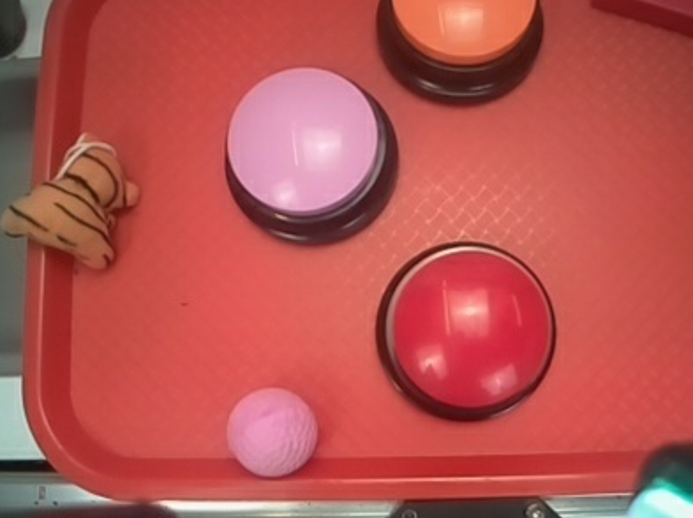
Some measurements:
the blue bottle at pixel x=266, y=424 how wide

I don't see the blue bottle anywhere in the frame.

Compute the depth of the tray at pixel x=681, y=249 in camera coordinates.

11.8 inches.

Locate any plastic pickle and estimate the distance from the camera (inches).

I don't see the plastic pickle anywhere in the frame.

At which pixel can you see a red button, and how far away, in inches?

x=468, y=326, 10.2 inches

